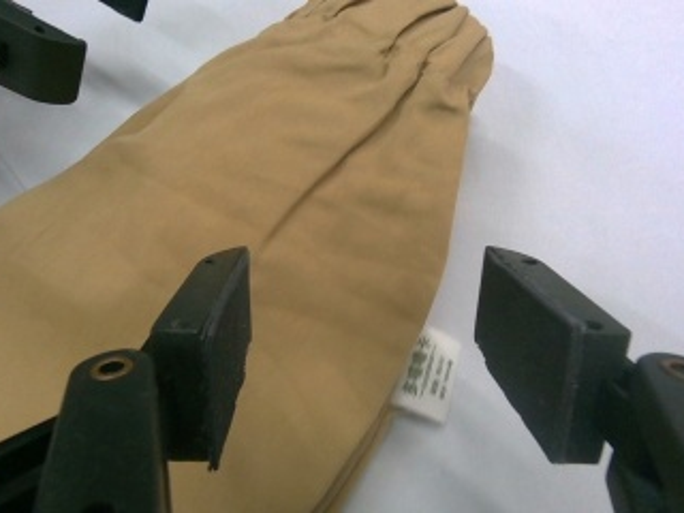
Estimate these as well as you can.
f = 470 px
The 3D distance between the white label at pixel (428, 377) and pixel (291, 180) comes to 77 mm.
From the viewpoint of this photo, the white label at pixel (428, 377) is 140 mm away.
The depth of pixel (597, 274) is 154 mm.
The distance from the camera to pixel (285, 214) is 157 mm.
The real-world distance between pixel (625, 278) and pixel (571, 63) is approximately 105 mm.
